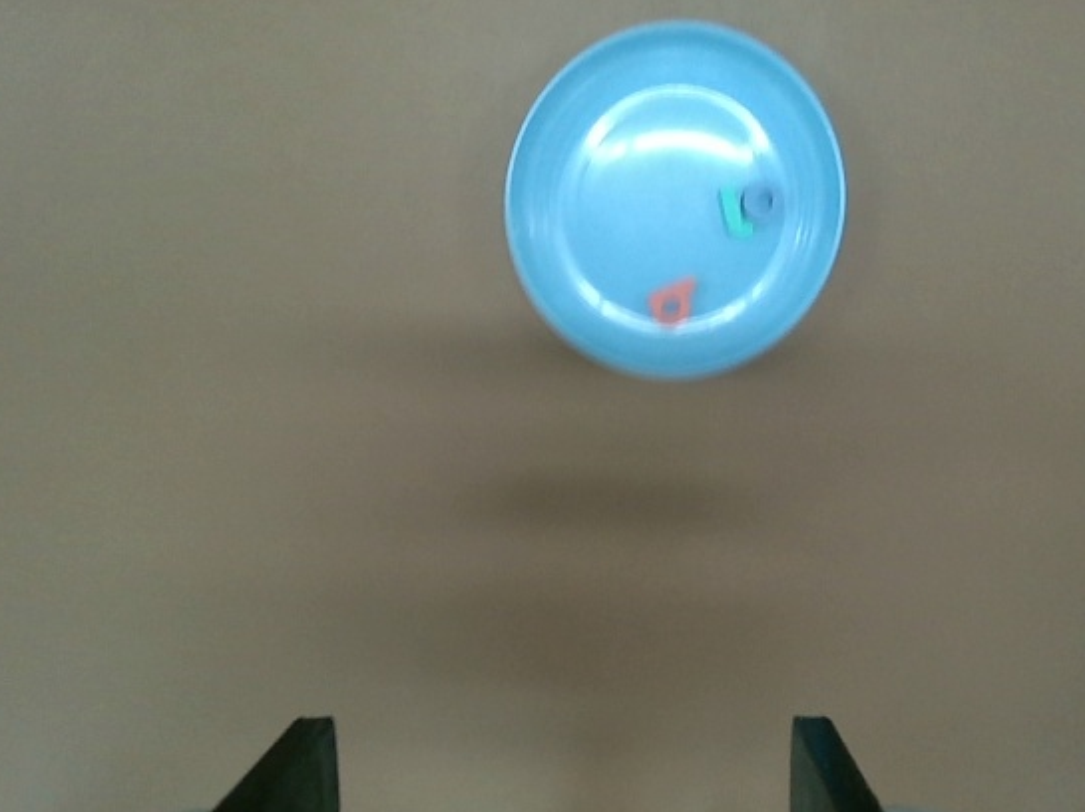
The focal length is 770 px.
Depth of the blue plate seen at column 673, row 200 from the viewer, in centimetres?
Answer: 46.5
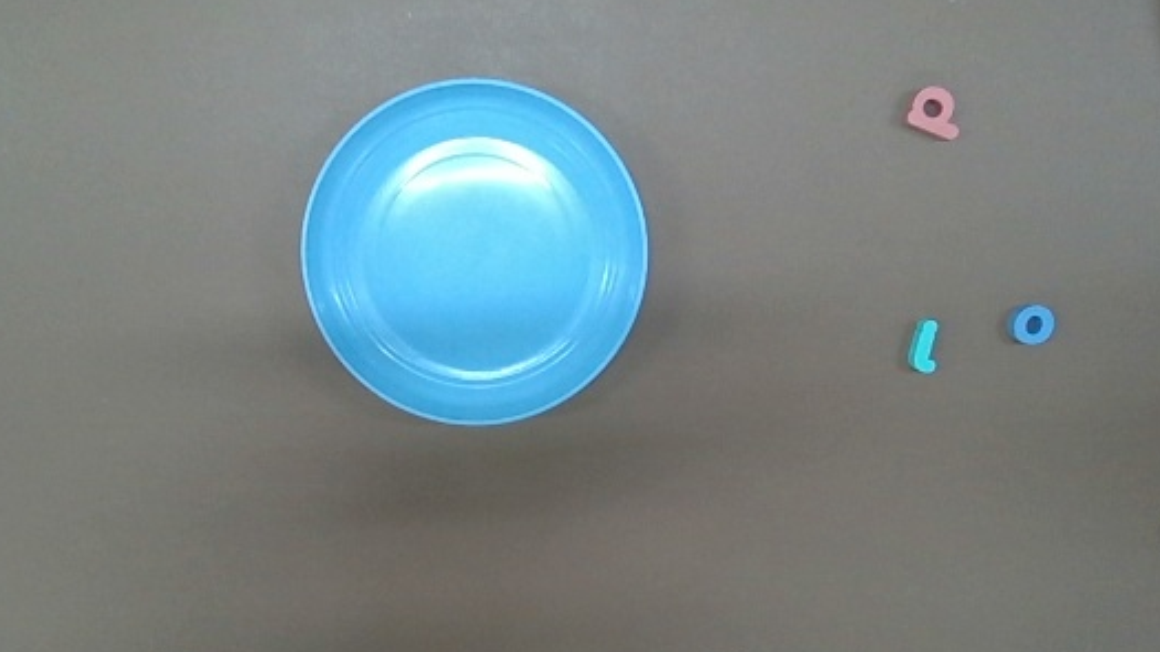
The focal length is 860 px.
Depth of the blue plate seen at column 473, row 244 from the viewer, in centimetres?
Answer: 50.7
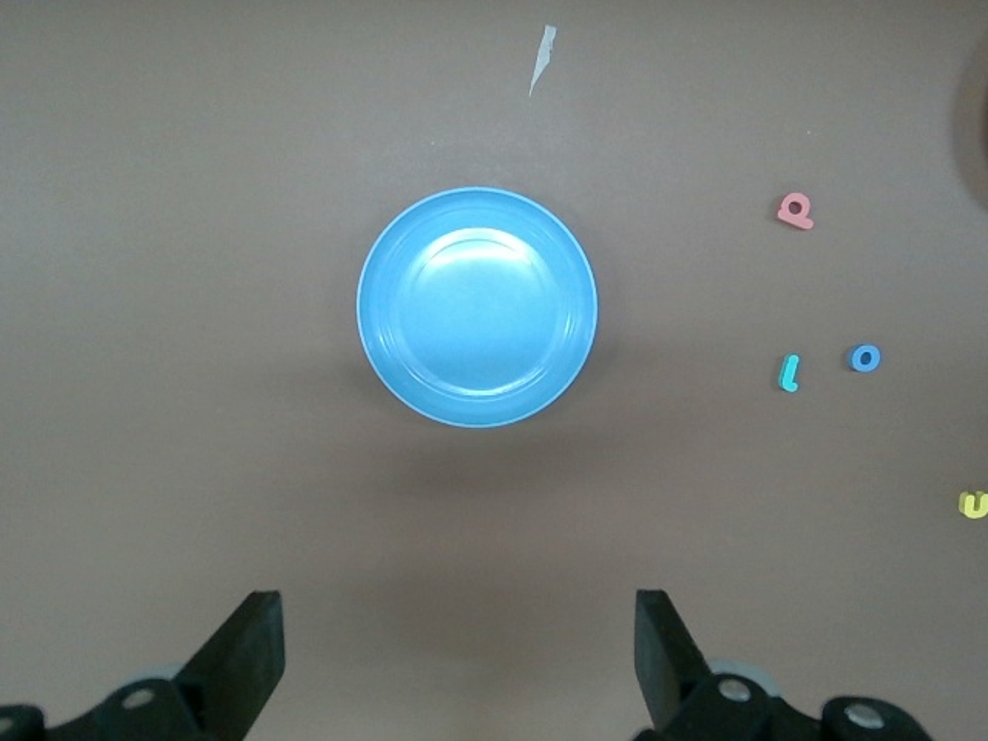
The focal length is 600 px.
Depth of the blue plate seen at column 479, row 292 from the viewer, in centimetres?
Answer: 50.9
